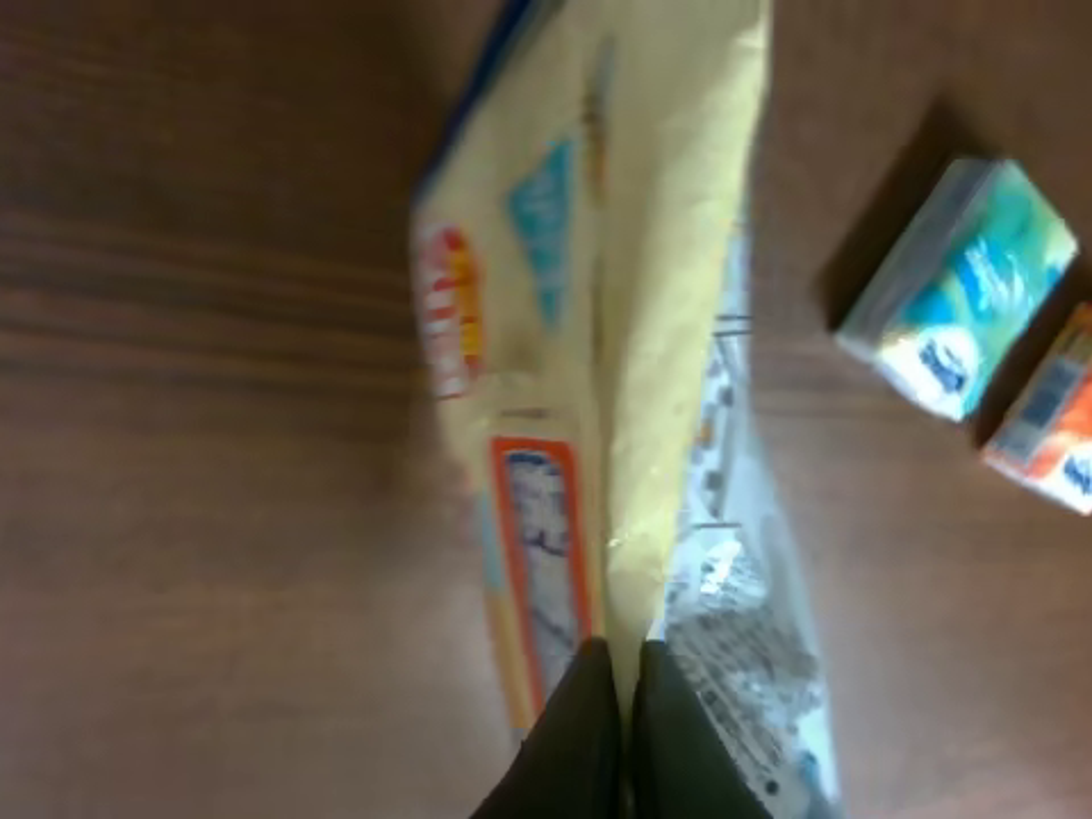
What's your best estimate of how long the teal box at (958, 287) is? Give it in cm.

approximately 7.9 cm

Jaw opening for the teal box at (958, 287)? Give it in cm.

approximately 5.2 cm

What's nearer the camera in this picture, the orange box at (1084, 410) or the brown table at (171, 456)?

the brown table

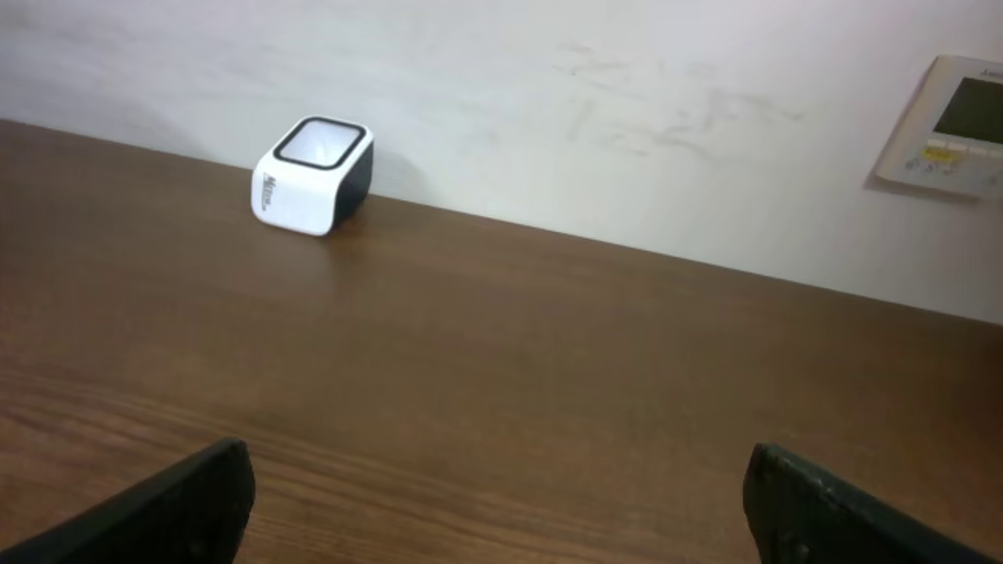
Jaw opening for the scanner? Give it in cm.

approximately 11.3 cm

